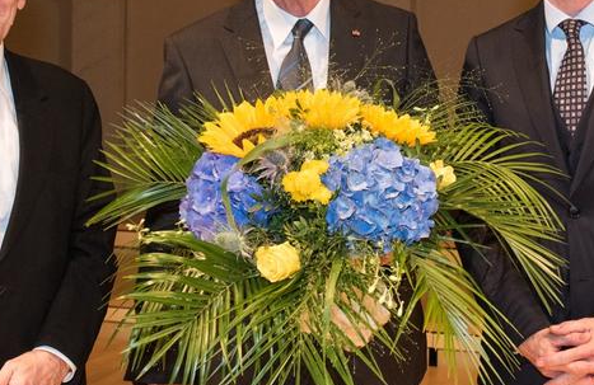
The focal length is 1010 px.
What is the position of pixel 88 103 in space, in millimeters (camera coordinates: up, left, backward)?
(190, 445, -2145)

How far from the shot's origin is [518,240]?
5.74 ft

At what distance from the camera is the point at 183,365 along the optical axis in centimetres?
202

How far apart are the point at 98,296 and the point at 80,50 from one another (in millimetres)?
8101

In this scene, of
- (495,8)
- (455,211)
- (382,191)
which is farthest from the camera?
(495,8)

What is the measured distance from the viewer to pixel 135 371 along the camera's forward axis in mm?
1996

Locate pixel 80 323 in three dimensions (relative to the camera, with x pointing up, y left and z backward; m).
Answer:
(-0.26, 0.43, -2.01)

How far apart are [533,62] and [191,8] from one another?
810 cm

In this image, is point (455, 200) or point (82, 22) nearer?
point (455, 200)

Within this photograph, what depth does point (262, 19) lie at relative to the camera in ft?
7.25

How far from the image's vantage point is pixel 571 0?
215 cm

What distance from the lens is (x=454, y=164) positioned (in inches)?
68.6

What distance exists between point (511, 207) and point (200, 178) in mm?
539

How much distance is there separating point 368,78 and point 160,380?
28.9 inches

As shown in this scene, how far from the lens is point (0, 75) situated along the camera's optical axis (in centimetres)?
203

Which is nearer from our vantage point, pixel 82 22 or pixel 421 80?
pixel 421 80

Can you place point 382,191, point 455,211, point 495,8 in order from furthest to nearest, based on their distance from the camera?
1. point 495,8
2. point 455,211
3. point 382,191

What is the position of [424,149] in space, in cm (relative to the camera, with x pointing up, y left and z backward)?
(7, -22, -173)

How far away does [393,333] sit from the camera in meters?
1.97

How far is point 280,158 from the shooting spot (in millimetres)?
1585

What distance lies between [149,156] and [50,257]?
365 millimetres

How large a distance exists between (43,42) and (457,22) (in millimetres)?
4231

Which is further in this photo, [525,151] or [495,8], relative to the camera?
[495,8]
